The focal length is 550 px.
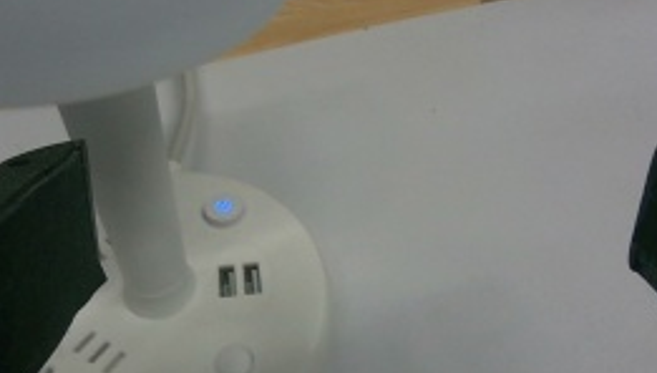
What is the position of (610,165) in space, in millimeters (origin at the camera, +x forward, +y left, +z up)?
(291, -148, 12)

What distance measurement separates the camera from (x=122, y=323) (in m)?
0.176

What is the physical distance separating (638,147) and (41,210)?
31.2 centimetres

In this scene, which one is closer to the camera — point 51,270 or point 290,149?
point 51,270

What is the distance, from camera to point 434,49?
1.173 ft

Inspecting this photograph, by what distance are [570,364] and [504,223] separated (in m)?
0.067

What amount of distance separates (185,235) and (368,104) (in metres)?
0.148

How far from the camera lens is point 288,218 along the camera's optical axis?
21.1 cm

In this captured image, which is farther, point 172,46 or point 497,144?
point 497,144

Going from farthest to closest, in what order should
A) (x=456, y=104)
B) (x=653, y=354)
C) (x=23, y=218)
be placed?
1. (x=456, y=104)
2. (x=653, y=354)
3. (x=23, y=218)

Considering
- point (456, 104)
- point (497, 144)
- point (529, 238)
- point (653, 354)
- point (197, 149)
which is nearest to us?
point (653, 354)

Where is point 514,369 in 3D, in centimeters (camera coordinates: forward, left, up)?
(20.7, -6.8, -6.6)

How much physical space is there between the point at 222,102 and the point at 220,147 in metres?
0.038

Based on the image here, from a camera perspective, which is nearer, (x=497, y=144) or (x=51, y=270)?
(x=51, y=270)

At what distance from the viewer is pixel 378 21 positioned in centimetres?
40.8

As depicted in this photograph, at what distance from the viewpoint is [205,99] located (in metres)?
0.304

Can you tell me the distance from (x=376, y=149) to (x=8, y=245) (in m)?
0.228

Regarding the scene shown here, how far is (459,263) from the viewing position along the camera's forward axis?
23.8 centimetres

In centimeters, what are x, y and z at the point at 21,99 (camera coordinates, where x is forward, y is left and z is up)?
(8.0, 4.7, 1.3)

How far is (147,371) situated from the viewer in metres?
0.166

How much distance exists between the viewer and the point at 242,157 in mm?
273

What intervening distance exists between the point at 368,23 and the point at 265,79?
0.404 ft

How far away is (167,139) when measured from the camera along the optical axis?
0.277m
